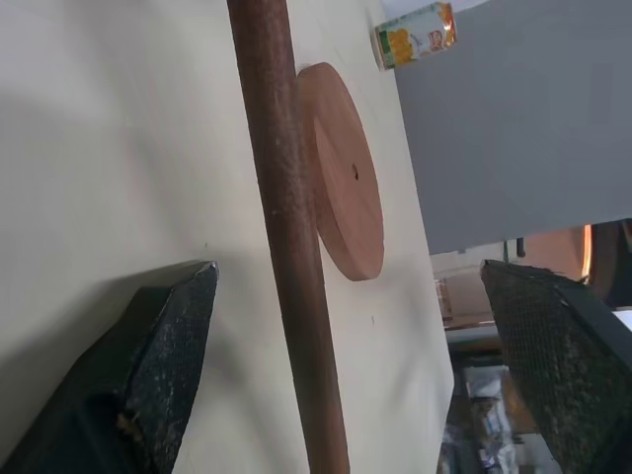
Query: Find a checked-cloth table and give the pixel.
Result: not found
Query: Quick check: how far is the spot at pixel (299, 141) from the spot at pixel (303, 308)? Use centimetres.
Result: 3.8
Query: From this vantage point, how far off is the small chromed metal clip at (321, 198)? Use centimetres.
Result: not in this picture
